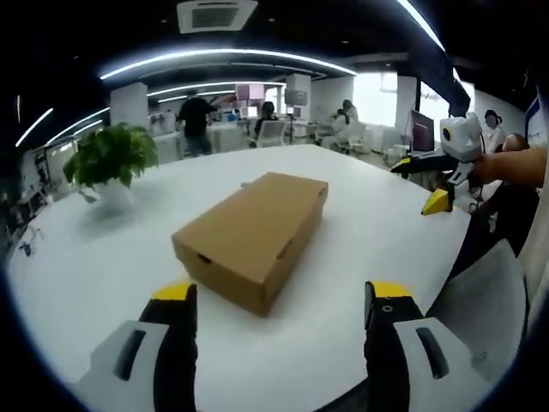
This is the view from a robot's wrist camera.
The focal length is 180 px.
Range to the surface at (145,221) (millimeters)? 404 millimeters
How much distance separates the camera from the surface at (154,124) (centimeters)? 405.9 centimeters
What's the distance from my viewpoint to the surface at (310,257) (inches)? 12.6 inches
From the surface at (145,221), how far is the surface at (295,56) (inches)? 195.2 inches
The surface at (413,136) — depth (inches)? 27.7 inches
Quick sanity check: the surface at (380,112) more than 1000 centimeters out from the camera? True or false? False
